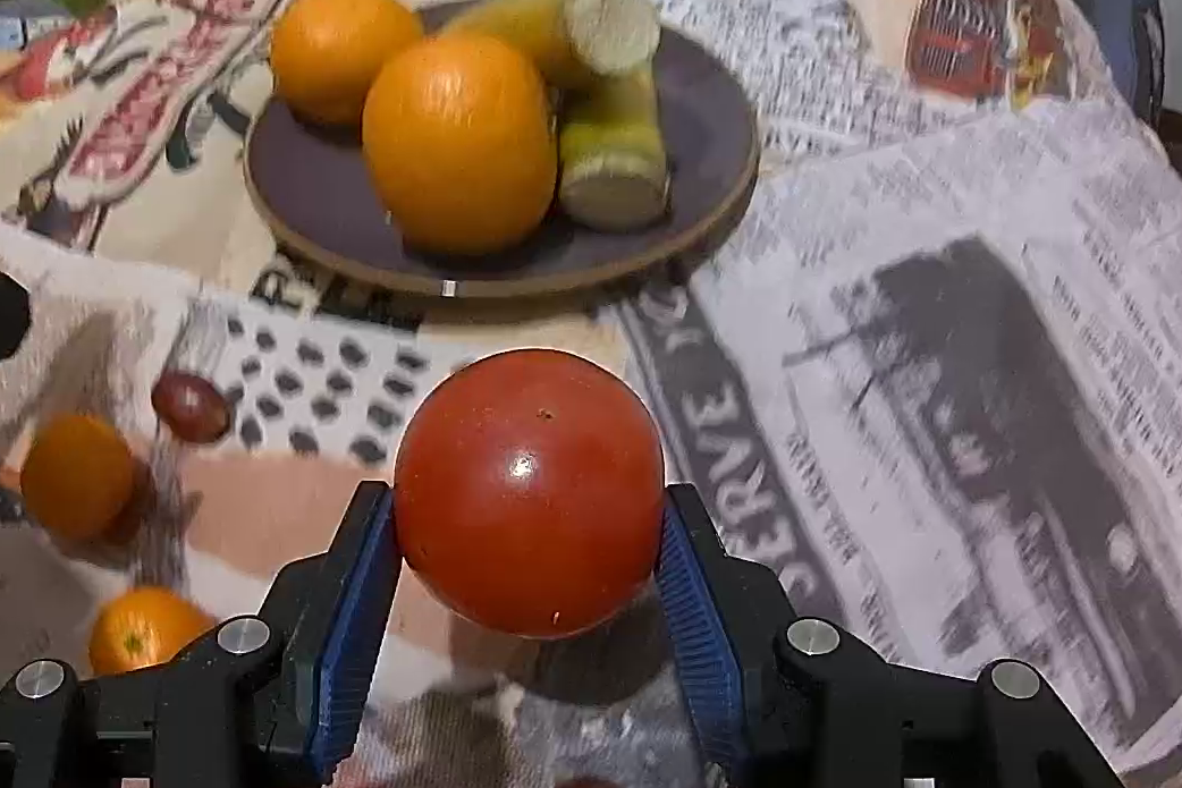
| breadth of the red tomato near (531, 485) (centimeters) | 4 |
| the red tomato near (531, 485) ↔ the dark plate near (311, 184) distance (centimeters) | 18 |
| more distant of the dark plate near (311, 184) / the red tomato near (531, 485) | dark plate |
